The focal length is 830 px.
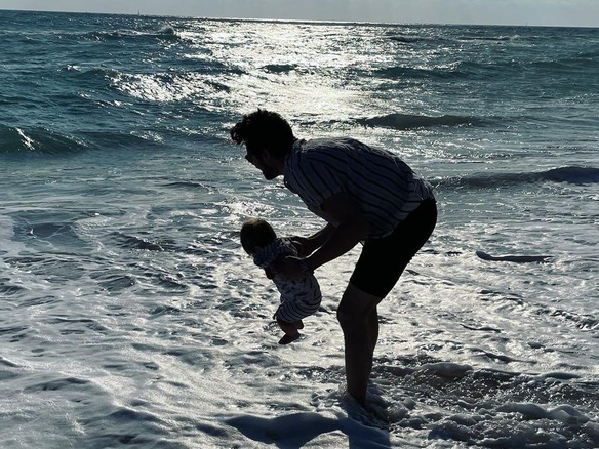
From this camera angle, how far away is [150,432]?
160 inches

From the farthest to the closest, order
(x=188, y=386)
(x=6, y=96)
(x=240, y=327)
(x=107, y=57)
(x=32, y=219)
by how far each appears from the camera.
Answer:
1. (x=107, y=57)
2. (x=6, y=96)
3. (x=32, y=219)
4. (x=240, y=327)
5. (x=188, y=386)

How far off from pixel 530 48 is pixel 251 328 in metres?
44.8

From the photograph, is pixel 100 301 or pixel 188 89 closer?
pixel 100 301

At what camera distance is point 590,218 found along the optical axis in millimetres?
8797

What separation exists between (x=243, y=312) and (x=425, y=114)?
48.2 ft

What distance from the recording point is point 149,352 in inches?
204

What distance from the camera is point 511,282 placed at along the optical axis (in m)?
6.63

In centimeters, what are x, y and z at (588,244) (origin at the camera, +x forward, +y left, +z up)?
(770, -269, -19)

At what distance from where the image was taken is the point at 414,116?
19.3 meters

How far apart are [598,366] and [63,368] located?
10.3 feet

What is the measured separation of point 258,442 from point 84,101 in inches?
685

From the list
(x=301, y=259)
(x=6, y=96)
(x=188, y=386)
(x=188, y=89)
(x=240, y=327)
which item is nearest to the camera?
(x=301, y=259)

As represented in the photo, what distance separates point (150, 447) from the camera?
3916mm

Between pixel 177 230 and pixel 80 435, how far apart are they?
445 cm

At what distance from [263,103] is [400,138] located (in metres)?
7.39

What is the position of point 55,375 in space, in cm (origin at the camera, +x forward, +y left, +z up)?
(471, 138, -86)

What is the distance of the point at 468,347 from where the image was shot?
525 centimetres

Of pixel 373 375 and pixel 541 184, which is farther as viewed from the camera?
pixel 541 184

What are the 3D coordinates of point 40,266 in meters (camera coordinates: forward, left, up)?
(7.09, 2.21, -0.35)

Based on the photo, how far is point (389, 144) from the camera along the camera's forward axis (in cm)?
1571

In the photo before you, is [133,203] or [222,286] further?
[133,203]

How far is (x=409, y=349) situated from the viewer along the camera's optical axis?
17.1ft
